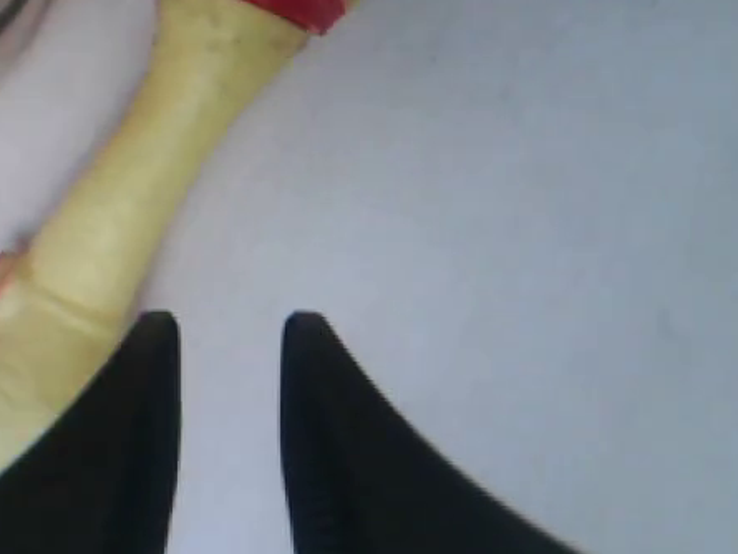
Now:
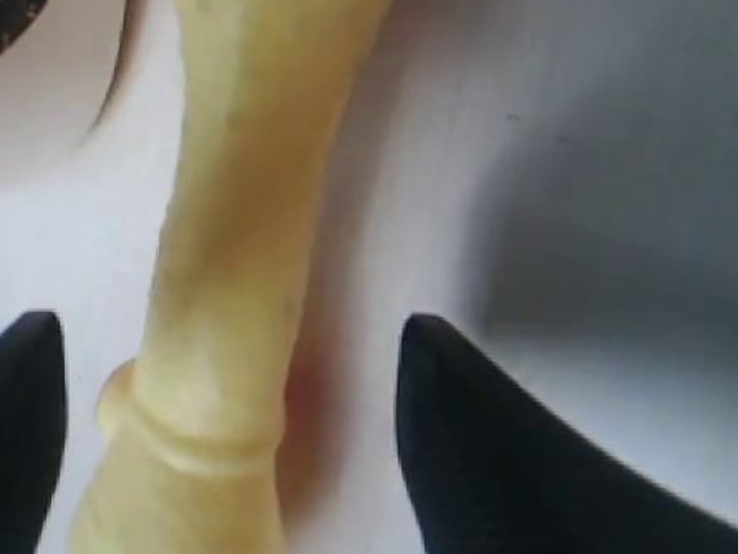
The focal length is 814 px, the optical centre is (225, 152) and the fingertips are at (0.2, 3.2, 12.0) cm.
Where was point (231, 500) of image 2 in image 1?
[101, 352]
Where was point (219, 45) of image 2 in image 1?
[214, 72]
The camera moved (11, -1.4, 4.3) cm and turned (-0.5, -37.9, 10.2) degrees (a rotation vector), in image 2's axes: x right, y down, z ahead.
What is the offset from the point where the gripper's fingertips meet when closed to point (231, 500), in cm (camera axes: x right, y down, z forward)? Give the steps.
Match in image 1: (101, 352)
Lens distortion: small
Without the rotation = (101, 352) rotated by (0.5, 37.9, -10.2) degrees = (723, 341)
Disparity in x = 723 - 231 = 492 px
Pixels from centre = 723 - 225 = 498 px
Depth = (focal length × move right - pixels from centre × move ahead) / disparity = (814 × 11 - 498 × 4.3) / 492 = (8954 - 2141.4) / 492 = 6812.6 / 492 = 13.8 cm
Right of the camera = (x - centre x) × depth / focal length = (231 - 225) × 13.8 / 814 = 0.1 cm
Down from the camera = (y - centre y) × depth / focal length = (500 - 152) × 13.8 / 814 = 5.9 cm
Offset = (right, down, depth) - fingertips = (0.1, 5.9, 13.8) - (0.2, 3.2, 12.0) = (-0.1, 2.7, 1.8) cm
Between the fingers? no
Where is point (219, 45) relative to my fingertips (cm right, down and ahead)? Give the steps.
Match in image 1: (214, 72)
Lens distortion: small
Without the rotation = (214, 72) rotated by (0.5, 37.9, -10.2) degrees = (817, -10)
Disparity in x = 817 - 219 = 598 px
Pixels from centre = 817 - 225 = 592 px
Depth = (focal length × move right - pixels from centre × move ahead) / disparity = (814 × 11 - 592 × 4.3) / 598 = (8954 - 2545.6) / 598 = 6408.4 / 598 = 10.7 cm
Right of the camera = (x - centre x) × depth / focal length = (219 - 225) × 10.7 / 814 = -0.1 cm
Down from the camera = (y - centre y) × depth / focal length = (45 - 152) × 10.7 / 814 = -1.4 cm
Offset = (right, down, depth) - fingertips = (-0.1, -1.4, 10.7) - (0.2, 3.2, 12.0) = (-0.3, -4.6, -1.3) cm
Between the fingers? no
